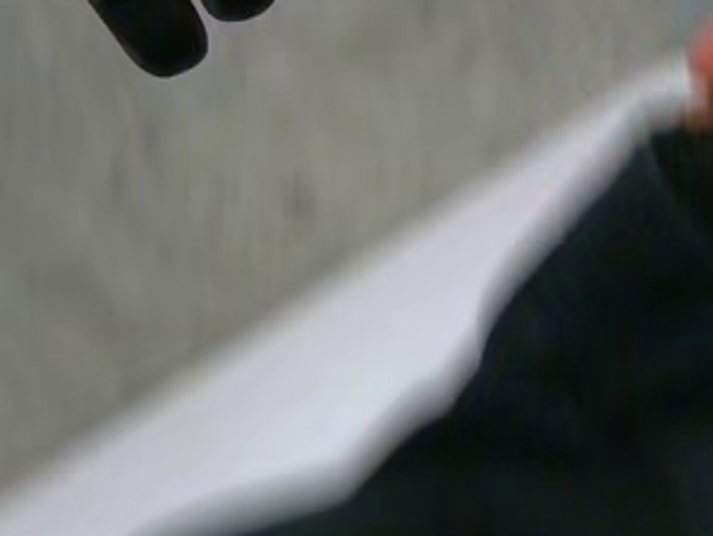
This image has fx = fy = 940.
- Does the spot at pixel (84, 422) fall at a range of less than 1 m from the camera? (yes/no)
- yes
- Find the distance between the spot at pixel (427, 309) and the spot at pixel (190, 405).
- 0.178 m
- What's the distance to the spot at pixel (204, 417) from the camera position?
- 0.633 m
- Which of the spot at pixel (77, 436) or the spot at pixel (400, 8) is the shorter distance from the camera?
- the spot at pixel (77, 436)
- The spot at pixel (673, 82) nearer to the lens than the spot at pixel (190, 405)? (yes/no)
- no
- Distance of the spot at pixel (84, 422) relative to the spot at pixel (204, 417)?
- 0.106 m
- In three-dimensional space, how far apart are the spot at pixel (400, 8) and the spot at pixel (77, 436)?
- 0.419 m
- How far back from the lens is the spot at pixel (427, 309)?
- 0.621 m
